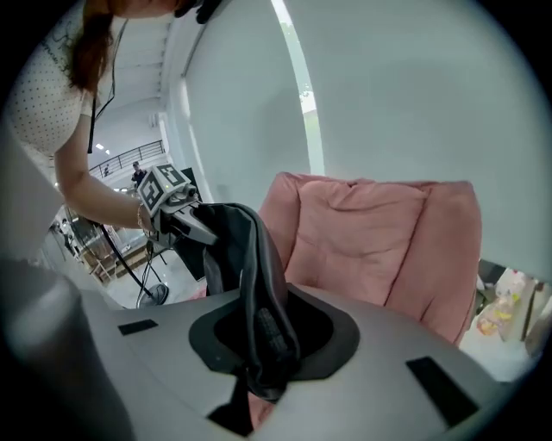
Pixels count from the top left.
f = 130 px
In camera coordinates, point x=333, y=301 has a depth of 7.5 centimetres.
In camera coordinates, point x=349, y=313 has a depth of 6.2 centimetres.
In camera coordinates, point x=331, y=177 has a depth of 47.0 centimetres.
In camera coordinates, point x=302, y=272 has a depth of 43.2 centimetres.
In camera coordinates, point x=316, y=144 has a depth of 45.5 centimetres.
